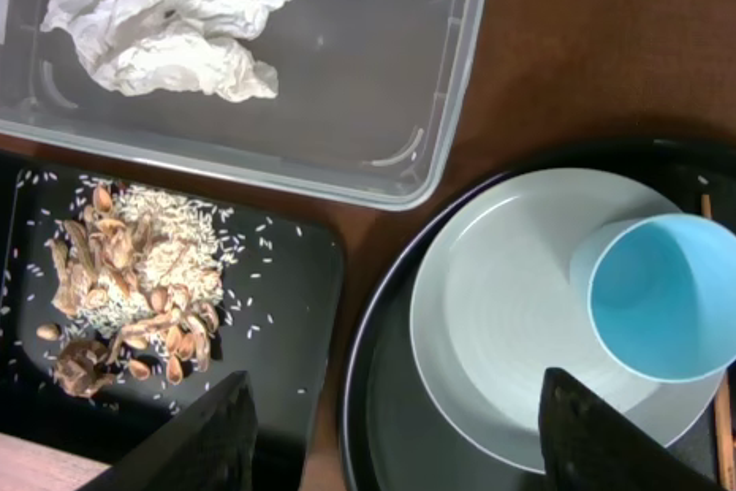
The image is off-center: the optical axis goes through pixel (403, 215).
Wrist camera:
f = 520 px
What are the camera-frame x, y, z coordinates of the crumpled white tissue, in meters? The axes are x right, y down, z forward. (-0.140, -0.110, 0.304)
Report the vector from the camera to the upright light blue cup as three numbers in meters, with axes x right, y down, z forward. (0.157, 0.047, 0.295)
